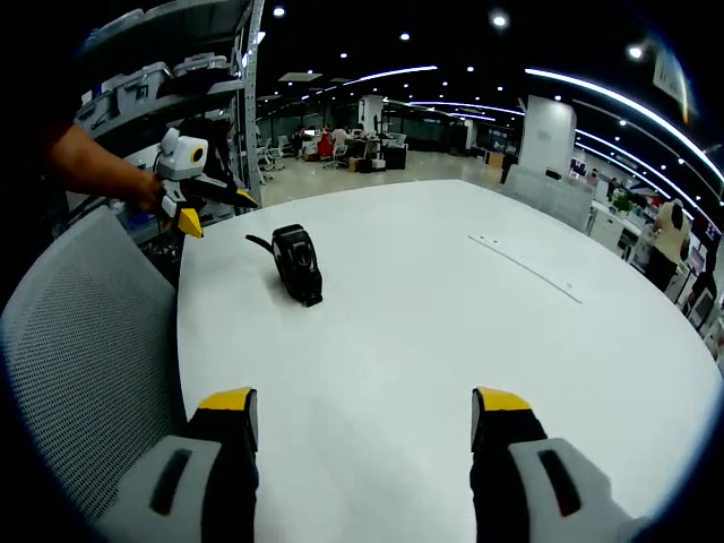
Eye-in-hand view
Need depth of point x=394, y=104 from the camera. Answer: Along the camera's viewing axis, point x=394, y=104 is 5.193m out.
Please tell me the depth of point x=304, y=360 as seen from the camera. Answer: Point x=304, y=360 has a depth from the camera of 0.240m.
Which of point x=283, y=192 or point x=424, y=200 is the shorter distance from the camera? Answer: Out of point x=283, y=192 and point x=424, y=200, closest to the camera is point x=424, y=200.
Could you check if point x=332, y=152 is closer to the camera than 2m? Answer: no
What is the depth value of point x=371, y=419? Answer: From the viewpoint of this photo, point x=371, y=419 is 0.189m away.
